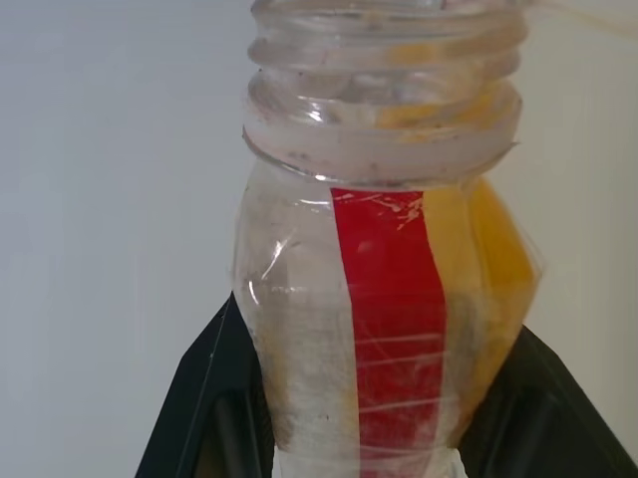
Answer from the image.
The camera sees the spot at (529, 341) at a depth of 2.6 inches.
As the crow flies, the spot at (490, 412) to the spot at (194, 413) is 1.9 inches.
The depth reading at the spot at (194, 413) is 2.4 inches.
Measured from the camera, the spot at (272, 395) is 2.6 inches away.
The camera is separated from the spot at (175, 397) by 2.4 inches.
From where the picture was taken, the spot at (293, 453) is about 2.8 inches away.
